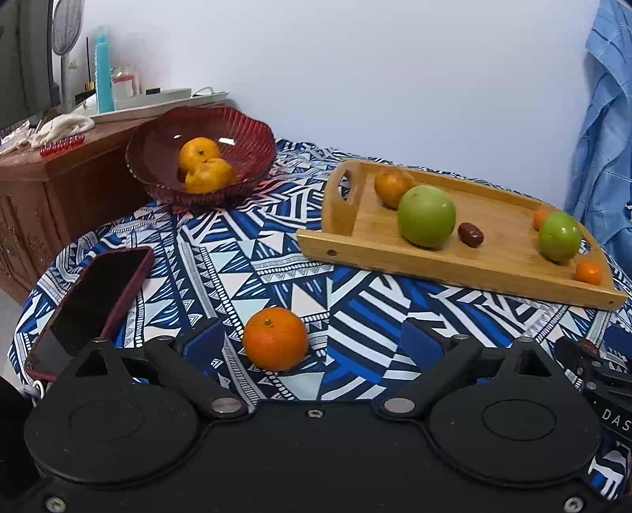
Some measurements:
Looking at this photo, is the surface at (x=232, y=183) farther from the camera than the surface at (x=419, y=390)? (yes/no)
Yes

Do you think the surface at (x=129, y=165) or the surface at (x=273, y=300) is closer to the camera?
the surface at (x=273, y=300)

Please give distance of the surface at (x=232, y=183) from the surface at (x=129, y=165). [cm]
My estimate is 14.2 centimeters.

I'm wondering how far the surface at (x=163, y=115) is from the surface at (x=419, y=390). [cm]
My estimate is 48.7 centimeters.

